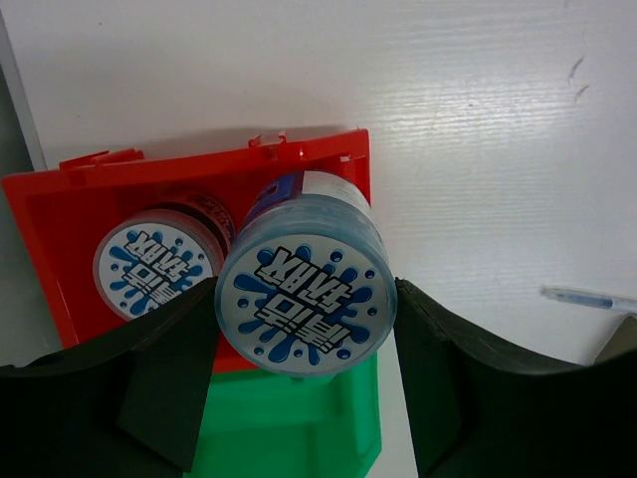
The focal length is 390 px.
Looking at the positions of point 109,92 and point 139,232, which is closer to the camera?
point 139,232

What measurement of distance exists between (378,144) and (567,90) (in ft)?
0.438

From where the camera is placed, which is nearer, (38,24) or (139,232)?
(139,232)

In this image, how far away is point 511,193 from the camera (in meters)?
0.282

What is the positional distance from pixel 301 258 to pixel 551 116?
9.26 inches

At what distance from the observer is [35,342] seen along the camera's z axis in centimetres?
32.3

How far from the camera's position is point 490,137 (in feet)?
0.880

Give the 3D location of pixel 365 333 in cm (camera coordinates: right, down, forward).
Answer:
(1.5, 3.3, 13.8)

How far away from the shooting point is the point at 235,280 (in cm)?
12.9

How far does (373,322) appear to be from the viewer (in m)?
0.137

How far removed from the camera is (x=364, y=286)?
5.13 inches

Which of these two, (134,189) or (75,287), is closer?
(75,287)

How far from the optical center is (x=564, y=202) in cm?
28.7

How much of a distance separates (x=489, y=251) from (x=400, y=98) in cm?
13.3

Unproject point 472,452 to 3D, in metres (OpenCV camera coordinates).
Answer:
(0.028, 0.039, 0.071)

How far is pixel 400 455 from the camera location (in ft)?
1.158
